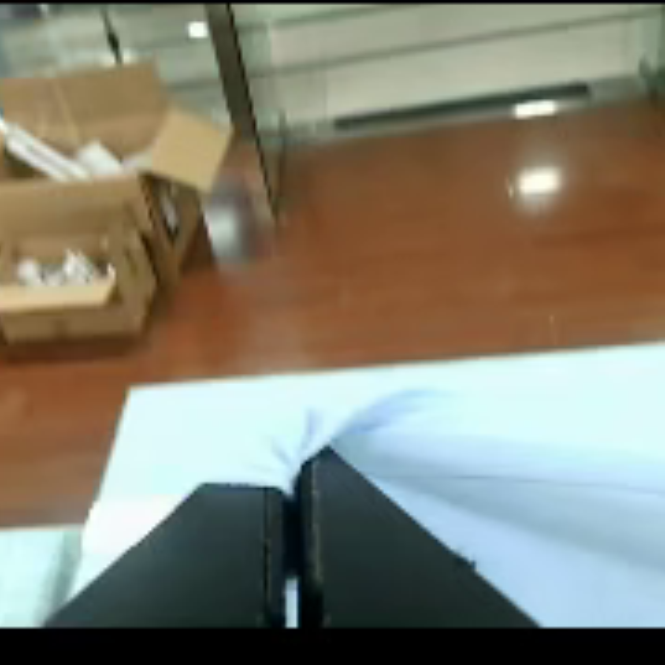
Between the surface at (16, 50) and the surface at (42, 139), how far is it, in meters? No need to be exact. approx. 0.29 m
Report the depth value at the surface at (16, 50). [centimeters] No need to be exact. approx. 195 cm
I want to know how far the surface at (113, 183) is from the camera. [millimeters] approx. 1733 mm
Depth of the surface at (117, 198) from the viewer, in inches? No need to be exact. approx. 69 in
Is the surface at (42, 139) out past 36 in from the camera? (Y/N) Y
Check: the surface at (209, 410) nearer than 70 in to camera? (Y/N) Y
